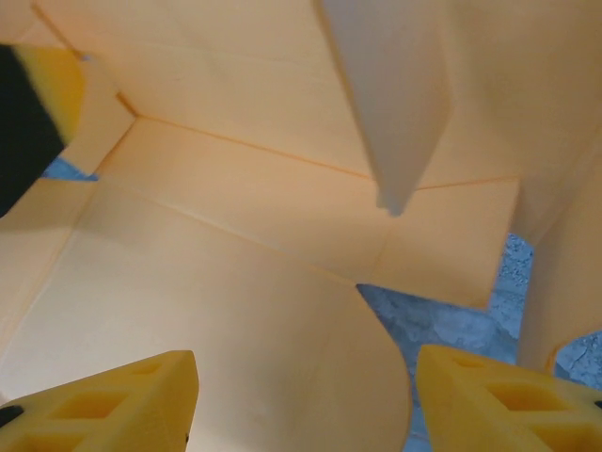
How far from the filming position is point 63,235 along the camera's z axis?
0.17 meters

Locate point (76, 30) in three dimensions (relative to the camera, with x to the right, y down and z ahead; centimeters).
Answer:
(-8.6, -7.5, 13.9)

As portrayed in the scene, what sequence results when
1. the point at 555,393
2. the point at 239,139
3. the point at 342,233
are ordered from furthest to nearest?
the point at 239,139, the point at 342,233, the point at 555,393

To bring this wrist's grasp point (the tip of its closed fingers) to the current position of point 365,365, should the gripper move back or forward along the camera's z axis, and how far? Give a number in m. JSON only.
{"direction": "forward", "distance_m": 0.026}

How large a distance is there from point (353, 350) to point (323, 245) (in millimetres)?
39

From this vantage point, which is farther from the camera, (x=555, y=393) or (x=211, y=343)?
(x=211, y=343)

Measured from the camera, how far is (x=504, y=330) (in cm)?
15.4

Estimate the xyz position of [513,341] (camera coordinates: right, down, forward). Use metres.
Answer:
(0.088, 0.048, 0.152)

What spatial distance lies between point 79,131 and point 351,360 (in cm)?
15.0

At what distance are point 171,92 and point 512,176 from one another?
129 millimetres

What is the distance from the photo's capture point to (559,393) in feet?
0.22

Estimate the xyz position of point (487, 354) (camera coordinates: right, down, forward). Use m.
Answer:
(0.078, 0.054, 0.152)

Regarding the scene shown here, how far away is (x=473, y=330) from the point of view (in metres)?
0.16

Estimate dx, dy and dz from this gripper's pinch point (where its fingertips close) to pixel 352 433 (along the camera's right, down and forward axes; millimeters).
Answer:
(15, 29, 21)

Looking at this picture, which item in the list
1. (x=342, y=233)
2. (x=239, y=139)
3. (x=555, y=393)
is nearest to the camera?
(x=555, y=393)

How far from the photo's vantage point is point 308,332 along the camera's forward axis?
0.13 m

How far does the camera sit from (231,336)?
0.445 feet

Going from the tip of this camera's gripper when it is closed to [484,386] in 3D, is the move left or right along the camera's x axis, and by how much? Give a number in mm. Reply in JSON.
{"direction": "right", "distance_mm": 34}

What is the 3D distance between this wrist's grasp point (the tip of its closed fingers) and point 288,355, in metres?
0.04

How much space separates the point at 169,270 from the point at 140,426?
8.9 centimetres

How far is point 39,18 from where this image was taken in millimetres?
137

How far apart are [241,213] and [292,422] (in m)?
0.08

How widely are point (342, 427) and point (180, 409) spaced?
0.184ft

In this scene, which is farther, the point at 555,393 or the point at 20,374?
the point at 20,374

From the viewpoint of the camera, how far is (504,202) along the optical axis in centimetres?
10.8

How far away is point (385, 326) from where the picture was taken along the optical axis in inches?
6.46

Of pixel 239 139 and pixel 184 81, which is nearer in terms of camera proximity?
pixel 184 81
